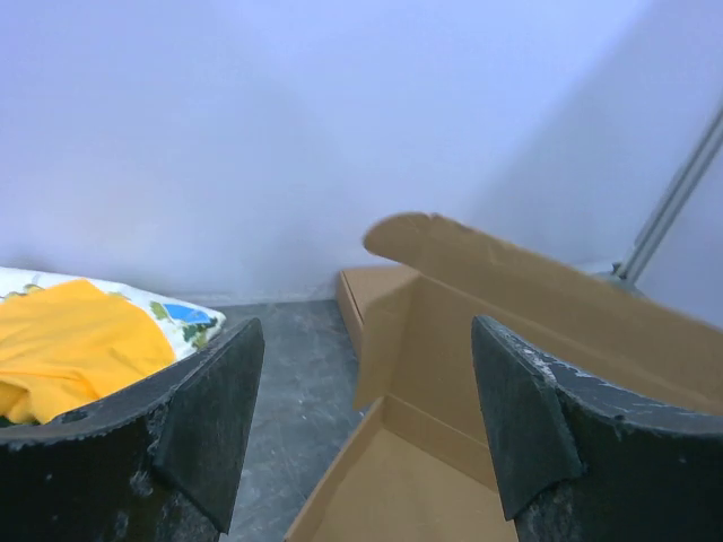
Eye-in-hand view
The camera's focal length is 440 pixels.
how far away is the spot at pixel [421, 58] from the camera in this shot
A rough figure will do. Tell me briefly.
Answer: I'd estimate 0.54 meters.
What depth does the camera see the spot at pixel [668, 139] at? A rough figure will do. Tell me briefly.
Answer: 0.75 meters or so.
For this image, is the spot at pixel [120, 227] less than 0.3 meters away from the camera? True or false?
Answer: false
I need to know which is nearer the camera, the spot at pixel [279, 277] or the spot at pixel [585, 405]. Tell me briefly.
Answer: Pretty sure it's the spot at pixel [585, 405].
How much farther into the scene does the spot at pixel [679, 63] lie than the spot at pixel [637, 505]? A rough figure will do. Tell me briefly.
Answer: It's 0.59 meters farther away.
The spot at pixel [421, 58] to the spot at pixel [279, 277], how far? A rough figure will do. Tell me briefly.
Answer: Close to 0.37 meters.
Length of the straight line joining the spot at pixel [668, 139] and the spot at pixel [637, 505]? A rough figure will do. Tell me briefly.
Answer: About 0.87 meters apart.
